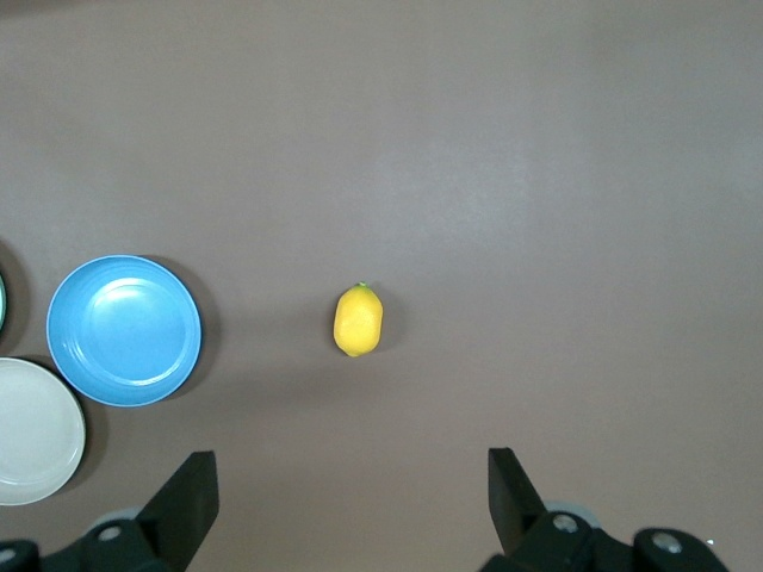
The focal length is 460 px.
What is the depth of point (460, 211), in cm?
59.6
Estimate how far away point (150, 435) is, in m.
0.619
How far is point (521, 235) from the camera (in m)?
0.598
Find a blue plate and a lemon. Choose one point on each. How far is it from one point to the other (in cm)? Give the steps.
Blue plate: at (123, 316), depth ≈ 59.6 cm
Lemon: at (359, 309), depth ≈ 54.6 cm
Offset in the image plane ≈ 31.0 cm
Depth offset = 59.6 − 54.6 = 5.0 cm
Straight-line distance = √(offset in the image plane² + depth offset²) = √(31.0² + 5.0²) = 31.4 cm
